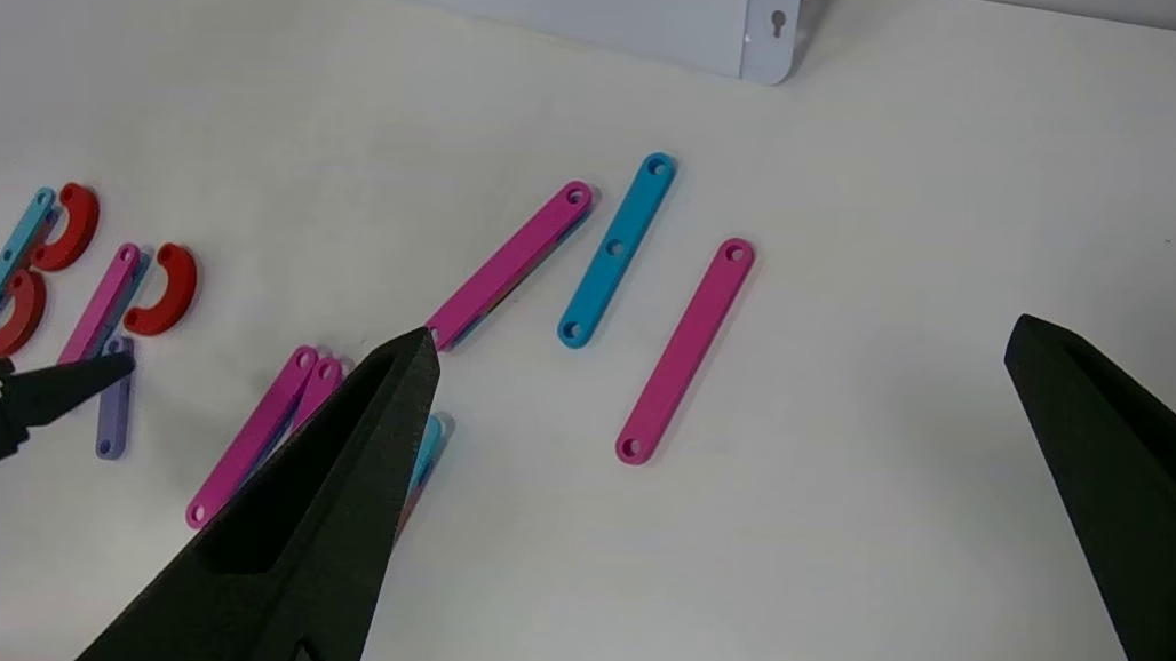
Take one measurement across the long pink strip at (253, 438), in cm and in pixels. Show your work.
Physical span ~ 13.3 cm
Edges: (192, 528), (315, 348)
Span in the image = sqrt((315 - 192)**2 + (528 - 348)**2) = 218 px
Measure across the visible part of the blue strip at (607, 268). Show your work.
Physical span ~ 12.0 cm
Edges: (567, 346), (666, 155)
Span in the image = sqrt((666 - 567)**2 + (346 - 155)**2) = 215 px
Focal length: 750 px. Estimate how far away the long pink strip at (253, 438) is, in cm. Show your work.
Depth = focal length * physical span / span in the image = 750 * 13.3 / 218 = 45.8 cm
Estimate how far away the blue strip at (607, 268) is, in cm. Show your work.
Depth = focal length * physical span / span in the image = 750 * 12.0 / 215 = 41.9 cm
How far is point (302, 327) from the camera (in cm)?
47.3
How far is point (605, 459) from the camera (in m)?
0.387
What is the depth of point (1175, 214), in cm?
33.2
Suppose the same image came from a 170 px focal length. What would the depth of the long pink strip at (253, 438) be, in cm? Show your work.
Depth = focal length * physical span / span in the image = 170 * 13.3 / 218 = 10.4 cm
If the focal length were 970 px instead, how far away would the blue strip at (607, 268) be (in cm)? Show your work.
Depth = focal length * physical span / span in the image = 970 * 12.0 / 215 = 54.1 cm
